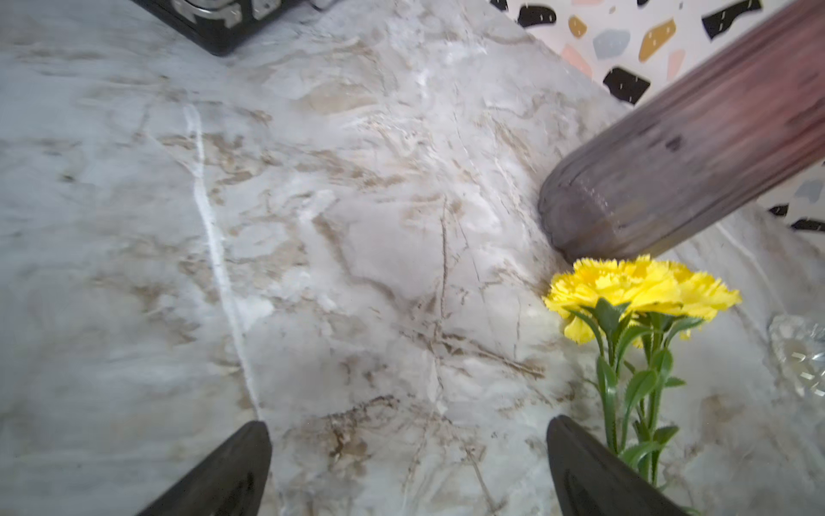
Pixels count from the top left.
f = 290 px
Tell me how far into the scene the black case seen at [219, 38] sits, measured from the camera. Measure in millimeters. 188 millimeters
What would it take, sideways and vertically, for the arm to point at the black case seen at [219, 38]? Measure in millimeters. left by 122 millimeters, up by 128 millimeters
